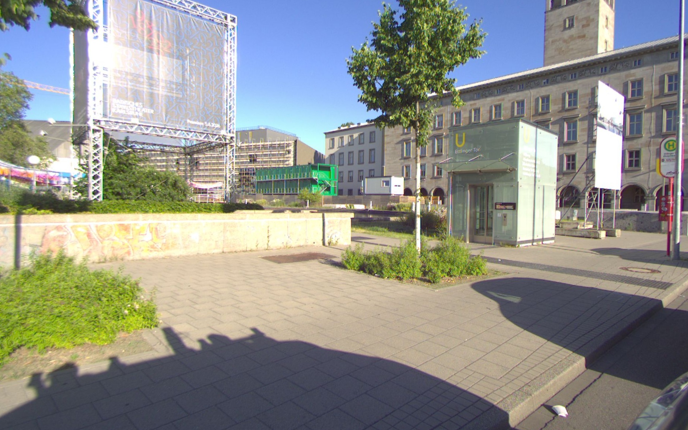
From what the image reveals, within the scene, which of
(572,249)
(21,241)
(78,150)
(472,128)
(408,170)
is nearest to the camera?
(21,241)

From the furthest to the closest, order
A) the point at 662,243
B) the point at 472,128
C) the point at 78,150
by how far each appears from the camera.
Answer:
the point at 78,150, the point at 662,243, the point at 472,128

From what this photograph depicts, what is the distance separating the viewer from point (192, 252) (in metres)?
9.01

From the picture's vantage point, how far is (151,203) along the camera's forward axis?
13.5 metres

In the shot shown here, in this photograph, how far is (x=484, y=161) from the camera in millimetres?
13457

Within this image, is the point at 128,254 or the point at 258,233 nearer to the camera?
the point at 128,254

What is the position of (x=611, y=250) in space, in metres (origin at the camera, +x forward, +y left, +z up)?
(12.67, -8.66, -1.11)

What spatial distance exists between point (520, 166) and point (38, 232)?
1311 centimetres

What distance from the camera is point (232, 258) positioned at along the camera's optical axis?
8.66 m

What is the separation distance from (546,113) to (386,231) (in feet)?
159

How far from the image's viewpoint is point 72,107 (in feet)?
55.4

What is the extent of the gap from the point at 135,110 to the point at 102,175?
2494 millimetres

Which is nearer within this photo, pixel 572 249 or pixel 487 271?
pixel 487 271

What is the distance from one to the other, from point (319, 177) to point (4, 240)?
223 ft

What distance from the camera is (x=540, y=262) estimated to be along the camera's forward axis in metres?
9.34

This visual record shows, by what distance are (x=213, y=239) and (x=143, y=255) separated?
153cm

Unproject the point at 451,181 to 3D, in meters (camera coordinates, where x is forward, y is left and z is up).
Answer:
(15.02, -4.14, 1.24)

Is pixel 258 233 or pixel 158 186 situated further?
pixel 158 186

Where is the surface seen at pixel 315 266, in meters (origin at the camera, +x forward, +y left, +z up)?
(7.93, 0.57, -1.00)

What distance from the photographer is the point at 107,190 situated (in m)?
14.8

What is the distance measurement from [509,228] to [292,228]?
7.58 m

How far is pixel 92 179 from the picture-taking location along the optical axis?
13.4 metres

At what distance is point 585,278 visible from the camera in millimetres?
7572
